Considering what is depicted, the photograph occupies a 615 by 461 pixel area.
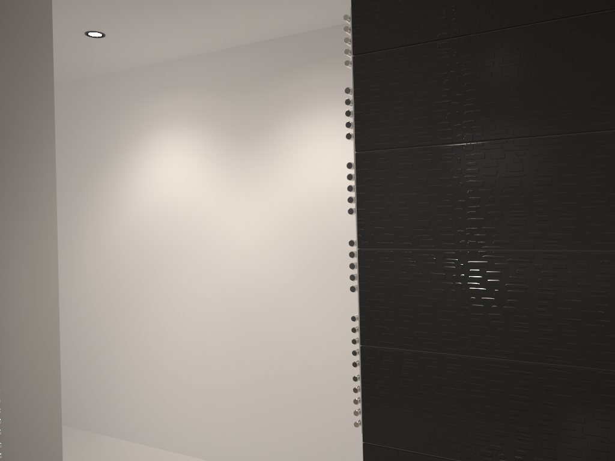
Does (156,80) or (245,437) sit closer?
(245,437)

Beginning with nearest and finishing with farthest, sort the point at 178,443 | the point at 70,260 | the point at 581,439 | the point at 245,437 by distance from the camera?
the point at 581,439, the point at 245,437, the point at 178,443, the point at 70,260

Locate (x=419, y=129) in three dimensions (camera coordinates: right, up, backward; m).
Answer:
(0.31, 0.23, -1.45)

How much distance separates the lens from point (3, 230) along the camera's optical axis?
1812mm

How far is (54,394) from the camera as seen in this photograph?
1.97 m

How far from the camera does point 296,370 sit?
301cm

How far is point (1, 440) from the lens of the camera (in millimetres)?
1789

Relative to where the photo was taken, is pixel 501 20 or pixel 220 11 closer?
pixel 501 20

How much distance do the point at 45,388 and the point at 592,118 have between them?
1.96 m

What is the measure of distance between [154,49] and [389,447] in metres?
2.63

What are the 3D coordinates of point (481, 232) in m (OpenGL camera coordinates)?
(0.45, -0.05, -1.38)

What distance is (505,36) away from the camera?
53.0 inches

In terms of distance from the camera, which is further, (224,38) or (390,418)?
(224,38)

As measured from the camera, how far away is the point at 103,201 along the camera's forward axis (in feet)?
12.2

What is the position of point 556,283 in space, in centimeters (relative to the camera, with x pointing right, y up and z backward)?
(61, -17, -129)

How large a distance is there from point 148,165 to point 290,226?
3.79 feet

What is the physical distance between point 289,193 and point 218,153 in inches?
22.1

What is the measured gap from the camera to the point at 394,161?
149 cm

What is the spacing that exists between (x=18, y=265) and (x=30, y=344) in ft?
0.94

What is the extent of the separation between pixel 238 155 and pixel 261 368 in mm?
1267

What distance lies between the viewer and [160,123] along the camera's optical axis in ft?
11.4

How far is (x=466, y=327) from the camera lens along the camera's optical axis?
1.40m

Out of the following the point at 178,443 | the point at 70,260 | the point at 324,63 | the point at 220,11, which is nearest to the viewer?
the point at 220,11
